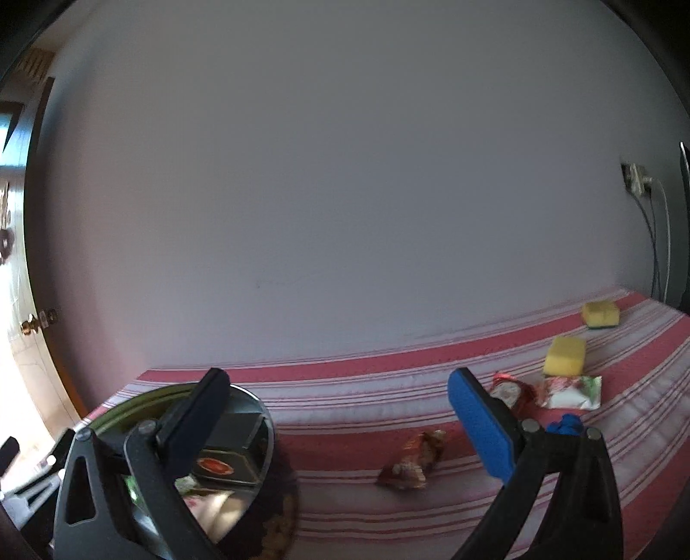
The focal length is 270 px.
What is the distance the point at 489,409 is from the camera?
0.07 metres

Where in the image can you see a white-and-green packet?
(568,389)

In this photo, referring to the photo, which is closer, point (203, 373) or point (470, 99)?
point (470, 99)

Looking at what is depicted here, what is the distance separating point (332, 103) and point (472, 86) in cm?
25.2

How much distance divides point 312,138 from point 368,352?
0.36 meters

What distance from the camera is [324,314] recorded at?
0.44 metres

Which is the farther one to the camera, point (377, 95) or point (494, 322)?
point (494, 322)

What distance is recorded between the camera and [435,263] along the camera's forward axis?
15.85 inches

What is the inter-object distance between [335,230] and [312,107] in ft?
0.70

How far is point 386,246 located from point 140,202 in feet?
1.67

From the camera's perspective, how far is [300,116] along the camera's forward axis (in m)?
0.36

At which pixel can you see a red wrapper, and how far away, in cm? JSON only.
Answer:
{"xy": [508, 389], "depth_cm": 20.9}

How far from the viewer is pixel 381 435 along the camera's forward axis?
24.0cm

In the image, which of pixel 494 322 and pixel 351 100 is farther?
pixel 494 322

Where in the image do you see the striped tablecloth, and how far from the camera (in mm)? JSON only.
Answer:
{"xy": [366, 387], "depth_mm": 335}

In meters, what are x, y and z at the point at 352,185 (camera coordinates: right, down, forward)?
(0.024, -0.165, 0.383)

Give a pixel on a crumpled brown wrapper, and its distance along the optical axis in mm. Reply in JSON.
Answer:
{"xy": [411, 460], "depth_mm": 169}

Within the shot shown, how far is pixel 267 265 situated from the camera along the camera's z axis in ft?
1.41

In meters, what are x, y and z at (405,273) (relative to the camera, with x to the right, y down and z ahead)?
(0.109, -0.032, 0.411)

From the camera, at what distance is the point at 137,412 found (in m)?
0.24

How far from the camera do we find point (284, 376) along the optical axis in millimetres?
408
